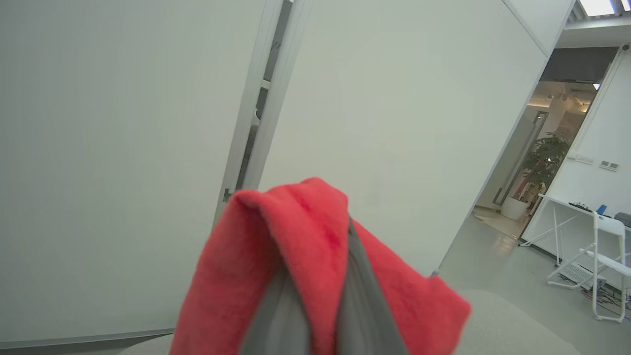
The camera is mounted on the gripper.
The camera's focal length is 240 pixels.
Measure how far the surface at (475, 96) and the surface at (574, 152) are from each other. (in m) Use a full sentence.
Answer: The distance of the surface at (475, 96) from the surface at (574, 152) is about 3.342 m.
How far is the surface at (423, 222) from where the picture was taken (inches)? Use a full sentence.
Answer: The surface at (423, 222) lies at roughly 37.8 in from the camera.
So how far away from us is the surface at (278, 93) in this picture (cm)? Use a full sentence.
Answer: The surface at (278, 93) sits 53.9 cm from the camera.
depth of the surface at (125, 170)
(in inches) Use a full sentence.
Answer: The camera sees the surface at (125, 170) at a depth of 18.7 in.
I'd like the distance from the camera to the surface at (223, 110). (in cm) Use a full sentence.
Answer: The camera is separated from the surface at (223, 110) by 50.9 cm.
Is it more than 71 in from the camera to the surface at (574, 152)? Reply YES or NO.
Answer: YES.
